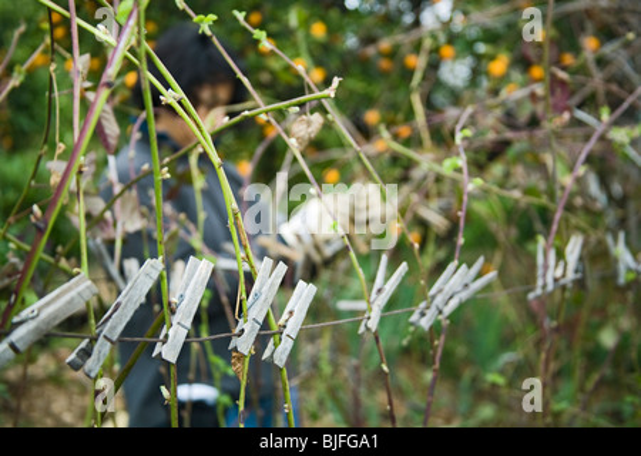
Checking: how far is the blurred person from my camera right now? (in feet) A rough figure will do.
approximately 7 feet

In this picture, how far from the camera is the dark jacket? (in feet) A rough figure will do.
approximately 6 feet

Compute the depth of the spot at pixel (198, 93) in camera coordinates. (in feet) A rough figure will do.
approximately 7 feet

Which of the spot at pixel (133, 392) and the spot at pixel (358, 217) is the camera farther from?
the spot at pixel (358, 217)

